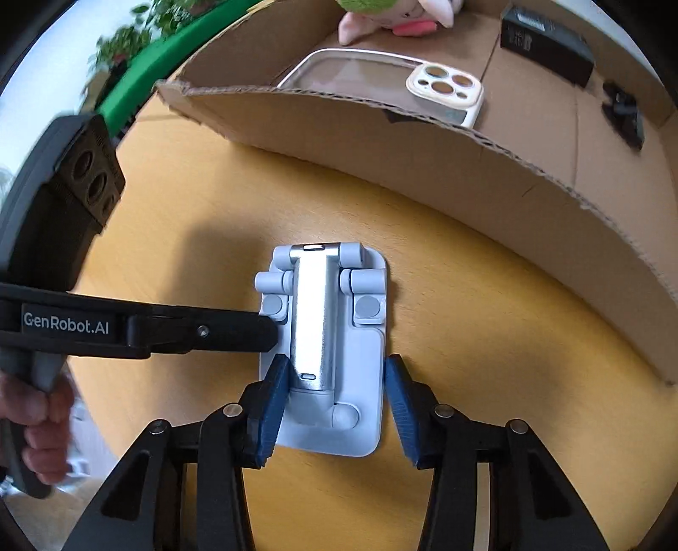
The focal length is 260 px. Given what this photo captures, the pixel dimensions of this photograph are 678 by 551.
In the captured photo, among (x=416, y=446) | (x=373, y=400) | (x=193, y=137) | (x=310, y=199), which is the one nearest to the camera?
(x=416, y=446)

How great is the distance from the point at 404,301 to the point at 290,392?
0.070 metres

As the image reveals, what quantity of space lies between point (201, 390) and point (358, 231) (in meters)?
0.141

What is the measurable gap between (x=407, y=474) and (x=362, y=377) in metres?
0.064

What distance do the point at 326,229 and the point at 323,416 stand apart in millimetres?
97

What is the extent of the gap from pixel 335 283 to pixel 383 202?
0.056 metres

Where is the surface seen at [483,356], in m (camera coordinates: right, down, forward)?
(0.073, 0.031, 0.110)

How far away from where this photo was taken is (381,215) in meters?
0.134

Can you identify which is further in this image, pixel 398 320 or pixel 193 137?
pixel 193 137

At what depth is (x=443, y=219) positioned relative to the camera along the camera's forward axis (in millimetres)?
125

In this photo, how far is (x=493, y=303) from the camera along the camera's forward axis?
113 millimetres

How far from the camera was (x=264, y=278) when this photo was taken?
127mm

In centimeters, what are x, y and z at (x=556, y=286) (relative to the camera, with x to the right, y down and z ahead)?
(12.0, -0.3, 10.3)

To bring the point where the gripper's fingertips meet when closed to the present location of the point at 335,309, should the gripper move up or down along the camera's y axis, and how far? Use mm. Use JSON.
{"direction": "up", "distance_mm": 29}

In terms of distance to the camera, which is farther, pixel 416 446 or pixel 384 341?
pixel 384 341

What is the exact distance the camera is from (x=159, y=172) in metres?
0.202

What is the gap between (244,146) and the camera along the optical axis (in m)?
0.172

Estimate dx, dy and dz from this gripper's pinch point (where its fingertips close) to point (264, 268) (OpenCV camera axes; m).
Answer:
(-0.043, -0.050, 0.017)

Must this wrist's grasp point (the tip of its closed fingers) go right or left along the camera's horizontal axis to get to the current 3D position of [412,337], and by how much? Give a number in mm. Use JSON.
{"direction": "right", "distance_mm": 36}

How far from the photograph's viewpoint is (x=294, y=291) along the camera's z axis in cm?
11.9

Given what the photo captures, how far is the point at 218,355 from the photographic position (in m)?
0.147

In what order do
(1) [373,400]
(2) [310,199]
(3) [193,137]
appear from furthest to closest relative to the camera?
(3) [193,137], (2) [310,199], (1) [373,400]

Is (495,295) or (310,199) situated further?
(310,199)

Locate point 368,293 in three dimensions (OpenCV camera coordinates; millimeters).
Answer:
(15, 0, 117)

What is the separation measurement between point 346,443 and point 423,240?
109mm

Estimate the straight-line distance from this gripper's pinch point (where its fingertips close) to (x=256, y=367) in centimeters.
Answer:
4.8

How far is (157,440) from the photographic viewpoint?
0.186 ft
